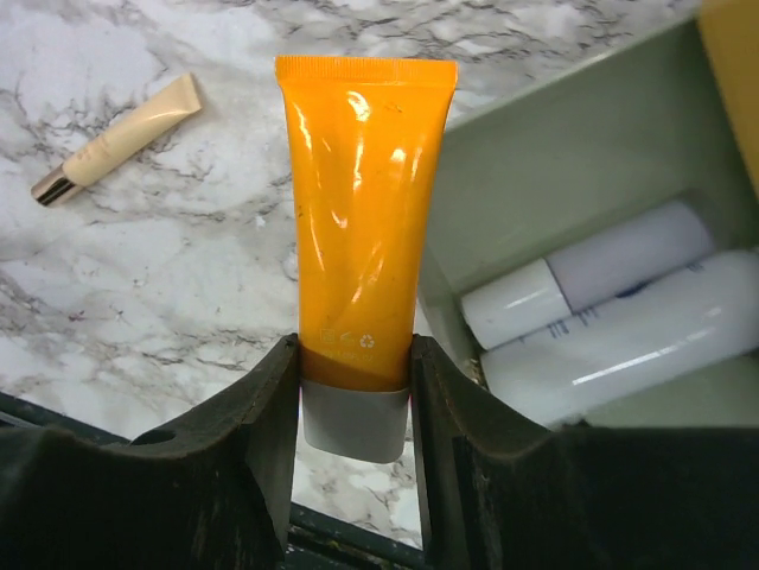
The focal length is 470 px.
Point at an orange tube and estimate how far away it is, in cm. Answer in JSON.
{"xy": [362, 214], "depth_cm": 11.6}
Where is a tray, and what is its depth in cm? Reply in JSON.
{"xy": [569, 166], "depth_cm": 24.7}
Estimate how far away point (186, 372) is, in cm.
31.0
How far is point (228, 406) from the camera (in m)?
0.09
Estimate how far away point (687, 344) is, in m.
0.20
